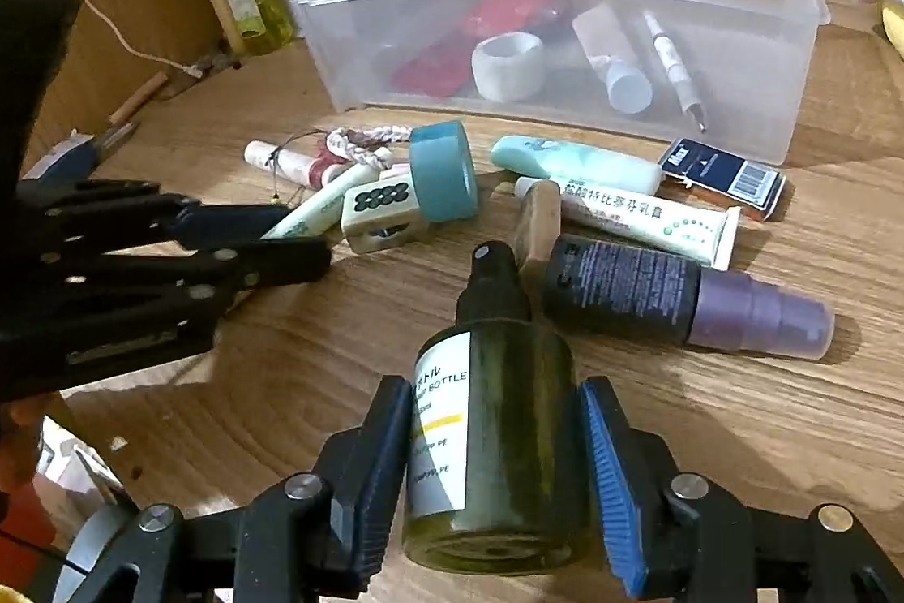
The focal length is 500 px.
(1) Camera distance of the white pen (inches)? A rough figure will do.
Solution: Approx. 7 in
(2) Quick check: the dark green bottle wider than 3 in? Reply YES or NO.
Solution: NO
